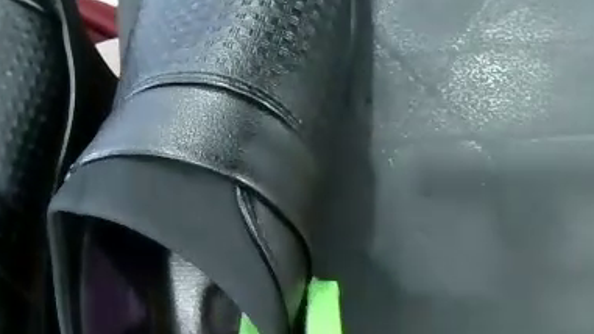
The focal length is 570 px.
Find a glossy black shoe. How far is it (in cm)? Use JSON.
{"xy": [180, 216], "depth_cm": 11.8}
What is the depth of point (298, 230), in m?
0.131
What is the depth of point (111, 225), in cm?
14.1
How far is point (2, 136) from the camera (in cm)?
20.3
